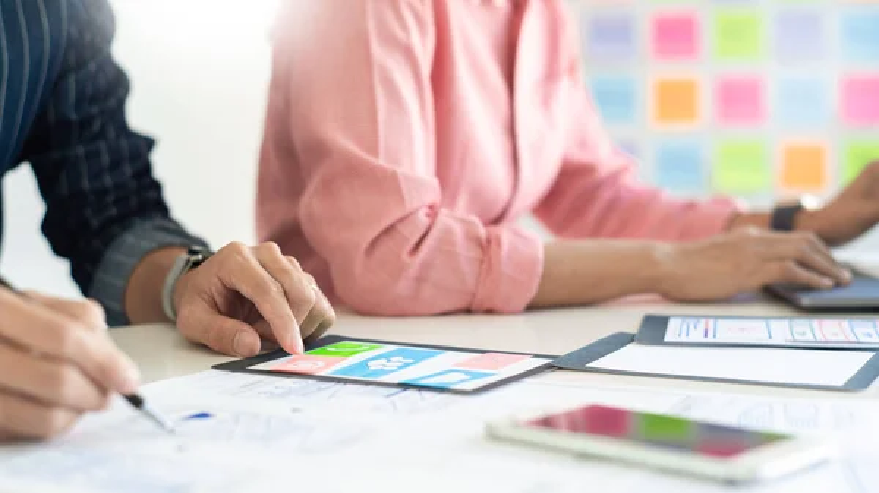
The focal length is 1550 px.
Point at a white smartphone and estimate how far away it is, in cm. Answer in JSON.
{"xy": [667, 443], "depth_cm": 67.2}
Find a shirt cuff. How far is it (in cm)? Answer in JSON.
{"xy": [131, 259], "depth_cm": 111.5}
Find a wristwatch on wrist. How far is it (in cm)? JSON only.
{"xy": [177, 274], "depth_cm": 101.0}
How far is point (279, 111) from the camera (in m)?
1.132
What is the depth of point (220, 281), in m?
0.926
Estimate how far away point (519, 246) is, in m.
1.062
